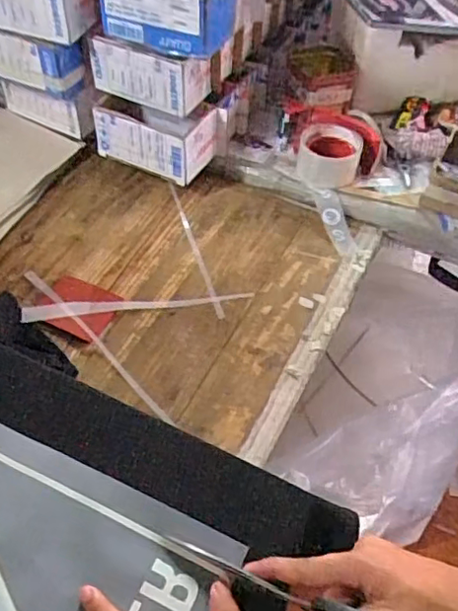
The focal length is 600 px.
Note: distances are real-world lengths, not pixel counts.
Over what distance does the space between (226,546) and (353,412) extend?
1.988 ft

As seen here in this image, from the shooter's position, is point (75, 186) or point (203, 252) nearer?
point (203, 252)

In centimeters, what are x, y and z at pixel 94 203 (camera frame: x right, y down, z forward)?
(-19.8, -14.9, 88.9)

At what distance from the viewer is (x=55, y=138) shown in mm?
957

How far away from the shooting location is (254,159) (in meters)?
0.912

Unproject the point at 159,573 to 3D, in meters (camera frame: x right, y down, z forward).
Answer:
(-0.051, 0.198, 0.432)

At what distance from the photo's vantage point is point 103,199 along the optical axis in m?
0.894

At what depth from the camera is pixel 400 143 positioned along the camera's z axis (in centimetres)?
90.4

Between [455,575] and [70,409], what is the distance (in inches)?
12.77

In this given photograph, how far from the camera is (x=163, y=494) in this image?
48.6 cm

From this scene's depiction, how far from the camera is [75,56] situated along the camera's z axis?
2.714 feet

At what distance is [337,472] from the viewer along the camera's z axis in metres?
0.866

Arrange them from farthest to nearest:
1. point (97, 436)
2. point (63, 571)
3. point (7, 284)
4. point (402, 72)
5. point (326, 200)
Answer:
1. point (402, 72)
2. point (326, 200)
3. point (7, 284)
4. point (97, 436)
5. point (63, 571)

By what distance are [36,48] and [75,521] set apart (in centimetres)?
64.0

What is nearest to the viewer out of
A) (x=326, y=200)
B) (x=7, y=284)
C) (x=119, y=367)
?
(x=119, y=367)

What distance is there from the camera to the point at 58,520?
1.492ft

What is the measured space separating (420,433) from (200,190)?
0.465 metres

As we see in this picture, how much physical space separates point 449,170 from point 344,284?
20.3 centimetres

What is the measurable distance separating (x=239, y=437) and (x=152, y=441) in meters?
0.167

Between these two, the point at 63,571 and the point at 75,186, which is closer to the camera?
the point at 63,571

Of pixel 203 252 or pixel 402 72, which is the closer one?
pixel 203 252

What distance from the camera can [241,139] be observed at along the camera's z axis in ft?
3.058

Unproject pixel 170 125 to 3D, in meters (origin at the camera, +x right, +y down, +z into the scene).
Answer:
(-0.087, -0.263, 0.902)
